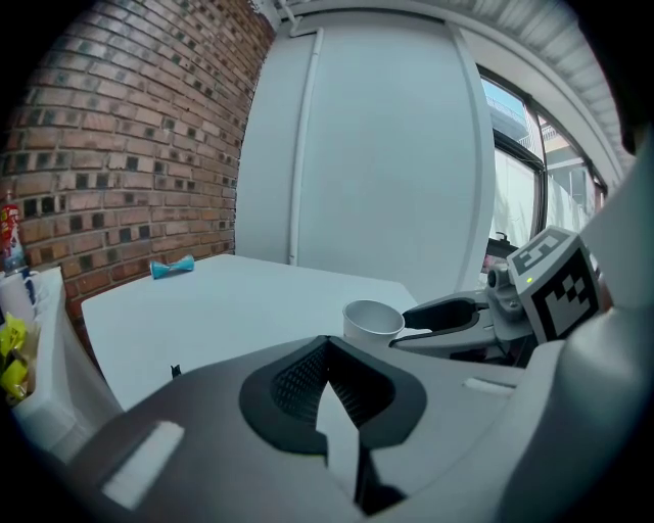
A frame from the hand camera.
- camera-to-point (x=286, y=161) distance: 69 cm
- point (x=406, y=149) vs point (x=284, y=312) depth delta: 27 cm
- extra depth of point (x=444, y=276) over point (x=253, y=295): 31 cm
- viewer distance to point (x=427, y=161): 56 cm
